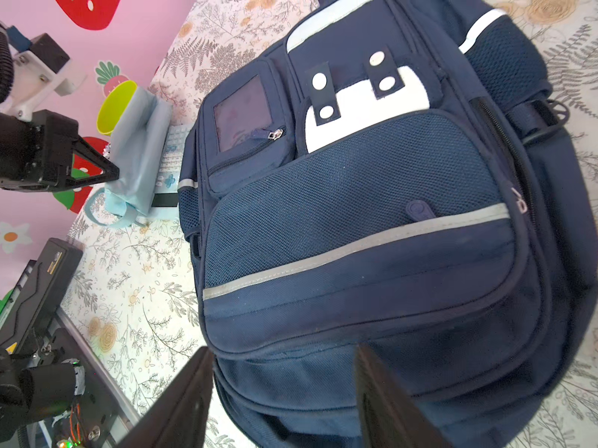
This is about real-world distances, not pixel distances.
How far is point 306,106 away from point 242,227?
144 millimetres

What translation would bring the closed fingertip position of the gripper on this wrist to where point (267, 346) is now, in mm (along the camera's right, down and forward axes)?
(-15, 30, 77)

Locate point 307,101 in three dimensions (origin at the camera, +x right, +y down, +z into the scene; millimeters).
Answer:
(8, -125, 272)

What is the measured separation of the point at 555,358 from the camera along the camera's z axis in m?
0.150

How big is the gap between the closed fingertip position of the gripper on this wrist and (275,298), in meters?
0.088

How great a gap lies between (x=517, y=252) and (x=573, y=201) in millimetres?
71

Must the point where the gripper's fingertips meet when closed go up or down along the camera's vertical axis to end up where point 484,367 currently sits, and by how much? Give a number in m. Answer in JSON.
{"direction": "down", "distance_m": 0.024}

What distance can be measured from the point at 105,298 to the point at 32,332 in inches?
5.76

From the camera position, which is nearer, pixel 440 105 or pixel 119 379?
pixel 440 105

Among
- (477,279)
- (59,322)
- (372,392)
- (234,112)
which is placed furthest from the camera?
(59,322)

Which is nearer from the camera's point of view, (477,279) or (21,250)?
(477,279)

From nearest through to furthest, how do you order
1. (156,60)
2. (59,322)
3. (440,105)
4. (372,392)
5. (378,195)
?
(372,392), (378,195), (440,105), (59,322), (156,60)

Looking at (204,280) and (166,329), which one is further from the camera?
(166,329)

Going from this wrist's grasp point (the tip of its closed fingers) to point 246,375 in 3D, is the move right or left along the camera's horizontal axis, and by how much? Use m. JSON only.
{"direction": "left", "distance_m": 0.031}

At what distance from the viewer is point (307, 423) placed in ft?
0.586

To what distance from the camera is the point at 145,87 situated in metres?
0.580

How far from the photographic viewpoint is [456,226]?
0.157 metres

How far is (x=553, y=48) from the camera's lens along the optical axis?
265 millimetres

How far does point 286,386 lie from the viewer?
17.2cm

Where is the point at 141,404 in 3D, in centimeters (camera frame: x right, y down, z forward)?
(-20.5, 22.0, 31.7)

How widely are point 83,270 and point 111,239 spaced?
78mm

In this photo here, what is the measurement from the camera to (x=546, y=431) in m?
0.195

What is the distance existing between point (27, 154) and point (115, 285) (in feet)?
0.834

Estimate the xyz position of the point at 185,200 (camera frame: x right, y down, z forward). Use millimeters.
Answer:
(-153, -30, 329)

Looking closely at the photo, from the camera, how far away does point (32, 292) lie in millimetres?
426

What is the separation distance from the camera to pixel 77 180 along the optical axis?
23.0 centimetres

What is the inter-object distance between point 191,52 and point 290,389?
0.604 metres
